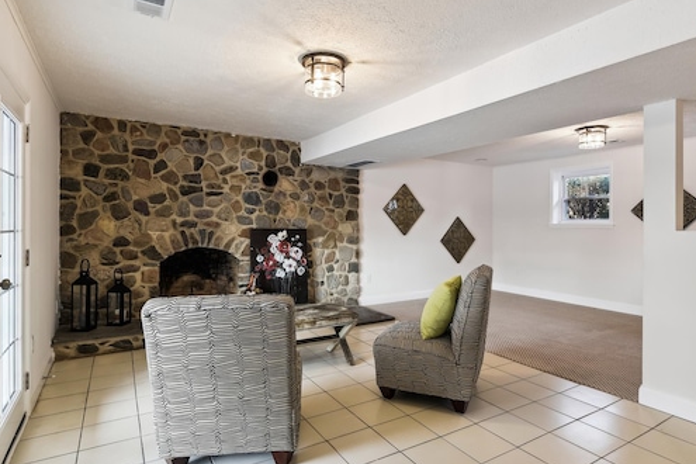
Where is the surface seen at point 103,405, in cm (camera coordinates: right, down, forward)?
(-165, 117, 274)

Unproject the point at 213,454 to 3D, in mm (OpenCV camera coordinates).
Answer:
(-666, 1103, 2002)

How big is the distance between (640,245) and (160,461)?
19.3 feet

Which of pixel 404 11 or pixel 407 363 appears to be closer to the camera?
pixel 404 11

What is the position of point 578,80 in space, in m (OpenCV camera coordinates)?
(1.30, -0.85, 2.20)

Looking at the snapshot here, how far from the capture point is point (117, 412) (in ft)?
8.69

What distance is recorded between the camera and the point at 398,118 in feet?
11.3

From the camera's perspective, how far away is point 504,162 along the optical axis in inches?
261

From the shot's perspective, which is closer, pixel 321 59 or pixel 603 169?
pixel 321 59

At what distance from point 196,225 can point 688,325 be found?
456 centimetres

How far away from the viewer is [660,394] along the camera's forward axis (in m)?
2.65

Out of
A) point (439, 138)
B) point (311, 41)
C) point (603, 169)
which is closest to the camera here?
point (311, 41)

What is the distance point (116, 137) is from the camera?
4254 millimetres

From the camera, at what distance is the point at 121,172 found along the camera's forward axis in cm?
430

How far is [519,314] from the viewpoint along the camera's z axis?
5319mm

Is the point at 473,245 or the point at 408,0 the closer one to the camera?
the point at 408,0

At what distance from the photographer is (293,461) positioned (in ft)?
6.79

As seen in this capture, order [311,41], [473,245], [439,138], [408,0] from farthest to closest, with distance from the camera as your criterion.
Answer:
[473,245] > [439,138] > [311,41] > [408,0]

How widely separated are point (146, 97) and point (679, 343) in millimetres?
4443

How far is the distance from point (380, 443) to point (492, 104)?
2.21 metres

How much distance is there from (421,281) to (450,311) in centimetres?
374

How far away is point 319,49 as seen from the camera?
2475 mm

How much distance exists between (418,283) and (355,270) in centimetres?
123
